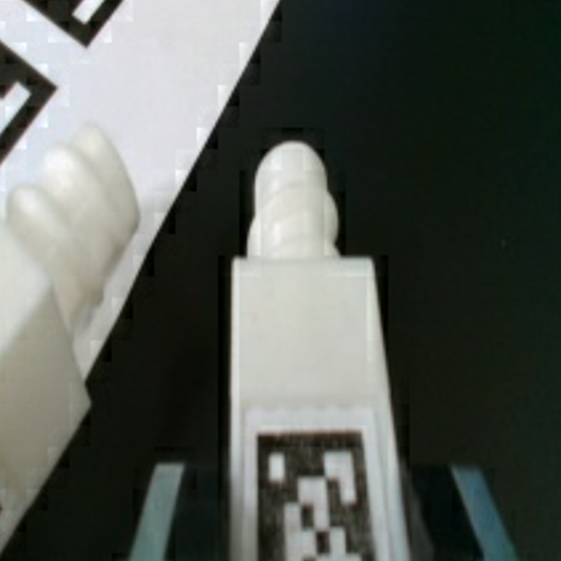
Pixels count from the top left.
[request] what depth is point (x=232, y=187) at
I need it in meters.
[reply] The depth is 0.134 meters.
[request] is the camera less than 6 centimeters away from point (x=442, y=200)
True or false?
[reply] False
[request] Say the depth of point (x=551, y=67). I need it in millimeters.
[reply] It's roughly 173 millimeters from the lens.
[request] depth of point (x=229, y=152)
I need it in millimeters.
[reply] Estimated at 139 millimeters.
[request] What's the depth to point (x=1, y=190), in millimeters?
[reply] Looks like 124 millimeters.
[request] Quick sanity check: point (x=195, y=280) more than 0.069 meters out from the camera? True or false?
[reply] True
